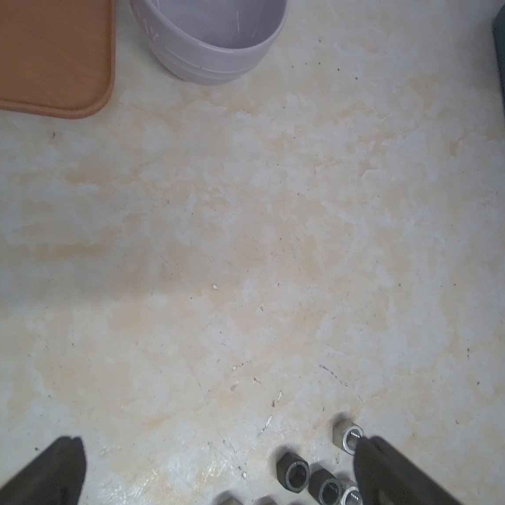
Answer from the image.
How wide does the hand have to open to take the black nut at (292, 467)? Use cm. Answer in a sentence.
I'd estimate 2.8 cm.
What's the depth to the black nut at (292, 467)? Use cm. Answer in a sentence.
The camera is 24.2 cm from the black nut at (292, 467).
